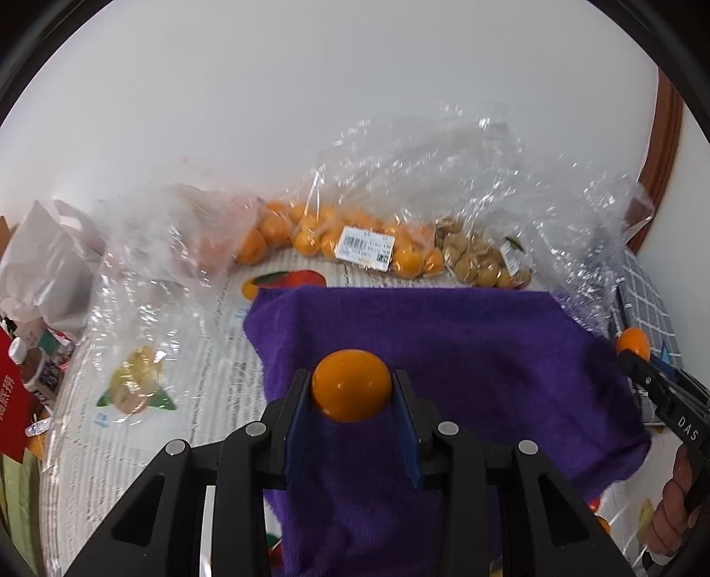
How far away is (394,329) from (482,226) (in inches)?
6.61

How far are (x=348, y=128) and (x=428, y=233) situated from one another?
162 millimetres

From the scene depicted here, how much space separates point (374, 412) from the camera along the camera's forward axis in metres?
0.107

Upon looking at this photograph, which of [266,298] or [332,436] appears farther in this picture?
[266,298]

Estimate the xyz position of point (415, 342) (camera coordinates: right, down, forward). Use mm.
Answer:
(54, 29, 224)

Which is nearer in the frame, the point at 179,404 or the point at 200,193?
the point at 179,404

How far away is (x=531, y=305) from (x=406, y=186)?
191 millimetres

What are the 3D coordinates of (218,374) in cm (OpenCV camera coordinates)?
(-10.3, 5.2, 19.2)

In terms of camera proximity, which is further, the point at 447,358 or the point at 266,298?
the point at 266,298

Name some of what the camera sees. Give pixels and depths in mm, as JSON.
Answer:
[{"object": "purple towel", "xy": [466, 347], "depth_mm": 226}]

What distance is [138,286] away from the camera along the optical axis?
0.604 ft

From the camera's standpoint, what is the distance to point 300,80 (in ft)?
0.770

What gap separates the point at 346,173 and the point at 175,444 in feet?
0.963

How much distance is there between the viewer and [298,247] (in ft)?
0.959

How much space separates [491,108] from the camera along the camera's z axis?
0.261 m

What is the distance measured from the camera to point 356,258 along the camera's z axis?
0.919 ft

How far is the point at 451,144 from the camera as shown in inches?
10.58

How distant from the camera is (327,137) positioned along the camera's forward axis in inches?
11.18
